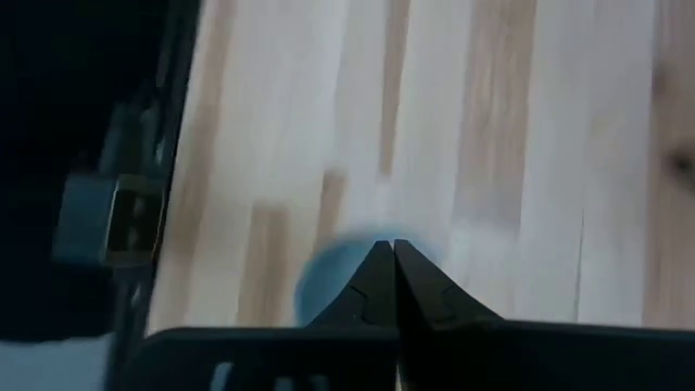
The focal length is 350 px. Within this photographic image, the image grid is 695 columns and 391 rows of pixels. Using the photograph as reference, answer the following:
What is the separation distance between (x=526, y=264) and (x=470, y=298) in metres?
0.18

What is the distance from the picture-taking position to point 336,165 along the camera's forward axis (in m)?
0.22

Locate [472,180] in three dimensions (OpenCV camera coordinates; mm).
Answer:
(76, -11, 225)

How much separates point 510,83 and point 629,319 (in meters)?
0.17

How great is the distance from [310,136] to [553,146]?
0.16 metres

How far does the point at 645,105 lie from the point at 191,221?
30.3 centimetres

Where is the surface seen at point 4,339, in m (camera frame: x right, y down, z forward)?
(-0.202, 0.081, 0.203)

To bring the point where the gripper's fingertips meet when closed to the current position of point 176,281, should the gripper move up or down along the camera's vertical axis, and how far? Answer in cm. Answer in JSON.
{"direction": "down", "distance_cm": 3.3}

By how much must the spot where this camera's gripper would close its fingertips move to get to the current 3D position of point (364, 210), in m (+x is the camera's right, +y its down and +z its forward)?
(-0.004, -0.011, 0.114)

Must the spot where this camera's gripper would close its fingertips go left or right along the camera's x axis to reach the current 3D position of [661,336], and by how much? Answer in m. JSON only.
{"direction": "right", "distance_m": 0.021}

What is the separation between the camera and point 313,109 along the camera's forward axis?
0.741 ft

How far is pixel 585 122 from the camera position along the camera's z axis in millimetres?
229

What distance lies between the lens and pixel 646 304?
0.728 ft

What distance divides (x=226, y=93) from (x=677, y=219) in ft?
0.99

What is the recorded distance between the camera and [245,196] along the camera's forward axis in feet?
0.73

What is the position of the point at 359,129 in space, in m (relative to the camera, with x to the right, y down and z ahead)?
(0.004, -0.044, 0.226)

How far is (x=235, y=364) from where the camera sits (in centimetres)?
3.6

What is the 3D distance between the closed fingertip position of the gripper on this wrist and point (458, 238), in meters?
0.13

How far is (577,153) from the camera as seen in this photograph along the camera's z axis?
227 mm

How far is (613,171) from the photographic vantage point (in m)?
0.23

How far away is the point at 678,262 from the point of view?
22.5 centimetres

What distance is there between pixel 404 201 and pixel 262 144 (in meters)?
0.10
